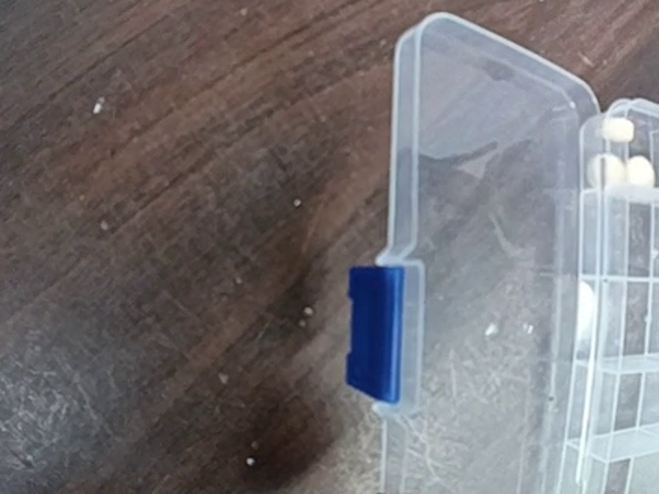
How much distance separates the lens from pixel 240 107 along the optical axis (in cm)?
11.8

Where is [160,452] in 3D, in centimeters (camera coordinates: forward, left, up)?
(11.2, 4.2, -4.9)

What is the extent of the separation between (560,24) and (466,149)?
60 millimetres

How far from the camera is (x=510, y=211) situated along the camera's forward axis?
0.407 ft

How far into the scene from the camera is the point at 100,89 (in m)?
0.111

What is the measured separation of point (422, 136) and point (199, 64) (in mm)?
57

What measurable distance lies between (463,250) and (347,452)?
0.058m

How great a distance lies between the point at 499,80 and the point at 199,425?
116 millimetres

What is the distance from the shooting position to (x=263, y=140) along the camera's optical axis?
0.119 metres

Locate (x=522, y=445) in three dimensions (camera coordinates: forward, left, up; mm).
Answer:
(124, -52, -54)

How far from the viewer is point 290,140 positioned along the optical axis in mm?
120

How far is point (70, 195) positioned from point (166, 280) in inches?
1.23

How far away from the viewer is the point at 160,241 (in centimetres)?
11.4

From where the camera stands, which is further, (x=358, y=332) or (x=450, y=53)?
(x=450, y=53)

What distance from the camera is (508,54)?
127mm

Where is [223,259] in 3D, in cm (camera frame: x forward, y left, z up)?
(11.6, 2.5, -0.3)

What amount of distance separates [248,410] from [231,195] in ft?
0.167

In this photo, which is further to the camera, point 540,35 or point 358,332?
point 540,35

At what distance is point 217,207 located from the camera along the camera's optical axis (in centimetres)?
11.6

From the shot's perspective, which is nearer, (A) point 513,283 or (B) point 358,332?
(B) point 358,332

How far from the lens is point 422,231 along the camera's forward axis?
0.383ft
